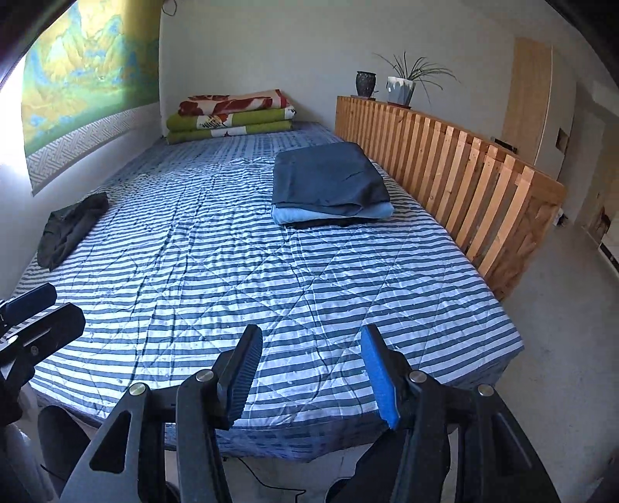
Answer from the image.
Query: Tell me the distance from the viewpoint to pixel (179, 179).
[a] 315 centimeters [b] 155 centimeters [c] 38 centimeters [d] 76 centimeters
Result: d
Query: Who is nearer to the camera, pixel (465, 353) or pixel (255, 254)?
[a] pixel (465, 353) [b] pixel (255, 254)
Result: a
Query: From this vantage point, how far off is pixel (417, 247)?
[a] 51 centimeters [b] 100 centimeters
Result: a
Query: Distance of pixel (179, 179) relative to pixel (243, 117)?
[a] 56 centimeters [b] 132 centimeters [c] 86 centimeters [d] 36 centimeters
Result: c
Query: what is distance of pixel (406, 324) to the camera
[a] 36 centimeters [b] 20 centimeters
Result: a
